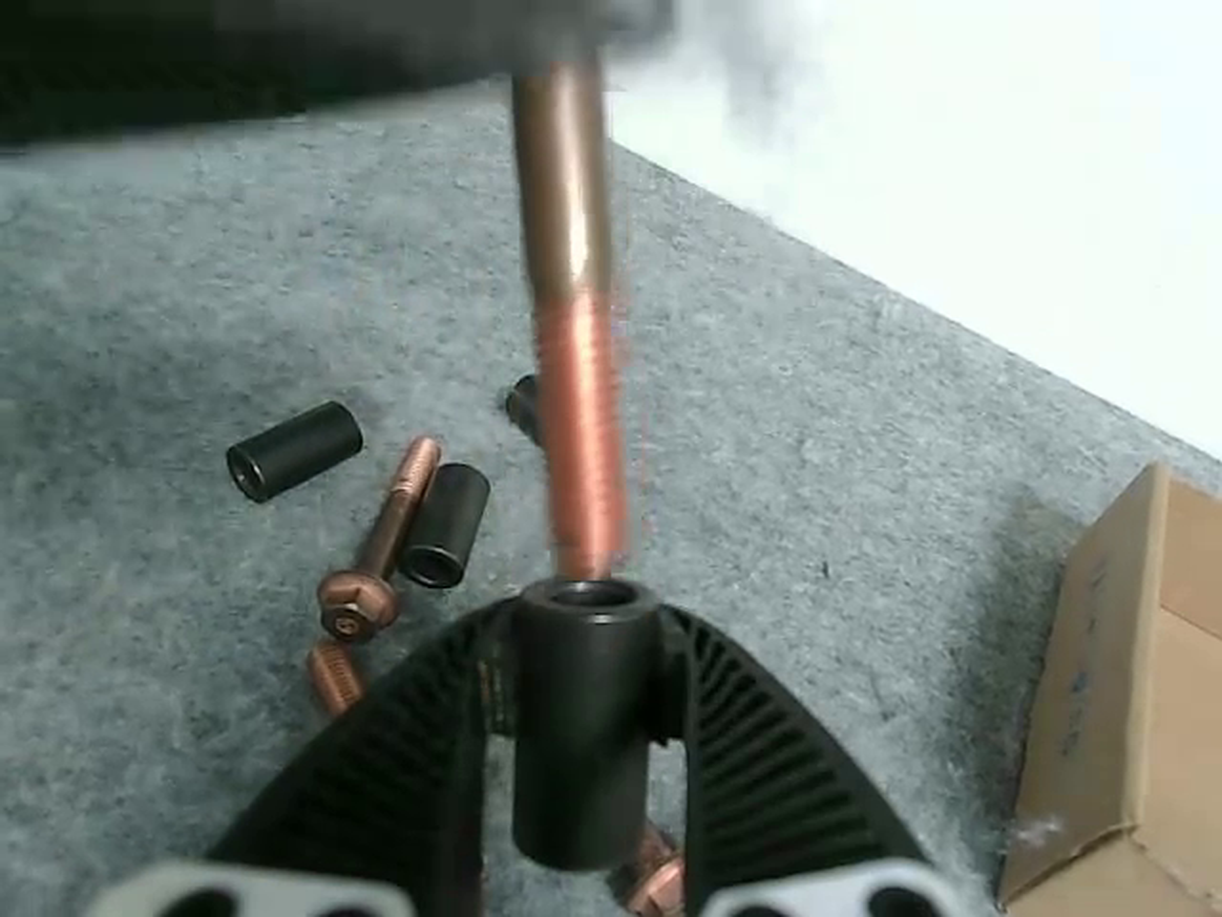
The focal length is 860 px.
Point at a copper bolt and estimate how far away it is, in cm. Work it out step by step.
Pixel: (558, 104)
Endpoints: (556, 65), (586, 577)
Span in pixels = sqrt((586 - 556)^2 + (577 - 65)^2) = 513 px
True span: about 5.0 cm
Distance from the camera = focal length * true span / span in pixels = 860 * 5.0 / 513 = 8.4 cm
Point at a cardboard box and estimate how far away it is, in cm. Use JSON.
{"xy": [1121, 772], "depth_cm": 19.2}
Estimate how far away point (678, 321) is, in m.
0.371
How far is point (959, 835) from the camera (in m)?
0.226
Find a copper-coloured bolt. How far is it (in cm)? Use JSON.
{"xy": [646, 887], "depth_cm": 18.3}
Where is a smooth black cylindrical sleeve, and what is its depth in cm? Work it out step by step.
Pixel: (277, 459)
Endpoints: (234, 481), (355, 420)
Span in pixels = sqrt((355 - 234)^2 + (481 - 420)^2) = 136 px
True span: about 3.7 cm
Distance from the camera = focal length * true span / span in pixels = 860 * 3.7 / 136 = 23.4 cm
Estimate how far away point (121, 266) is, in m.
0.301
